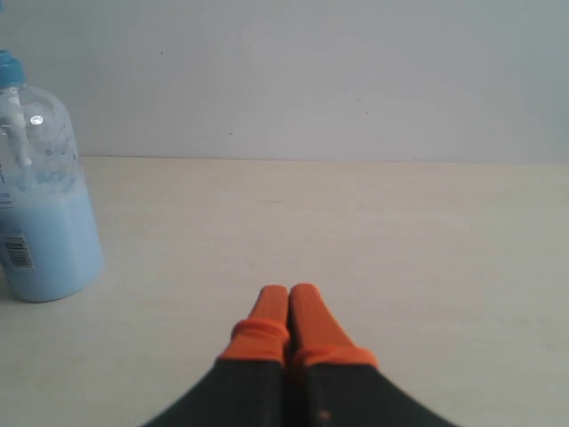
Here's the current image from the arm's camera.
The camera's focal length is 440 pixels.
Which has more distance from the camera: point column 502, row 391 or point column 146, row 261? Answer in a sentence.
Answer:
Point column 146, row 261 is more distant.
From the camera, how far is point column 532, row 257? Tell me briefly.
Answer:
47.9 cm.
Give me the depth of point column 169, row 35. Tell me briefly.
Answer:
Roughly 63.0 cm from the viewpoint.
In this picture, how far from the camera is point column 295, row 158? Tell me briefly.
Answer:
Approximately 71.5 cm.
From this vantage point, how far off is point column 214, row 27? Answer in a sentence.
Answer:
The camera is 62.1 cm from point column 214, row 27.
please estimate depth for point column 186, row 52
Tell me briefly.
Answer:
About 64.1 cm from the camera.
Can you estimate how far point column 532, row 257 is from point column 186, row 52? Tell me briefly.
Answer:
About 52.0 cm, straight-line.
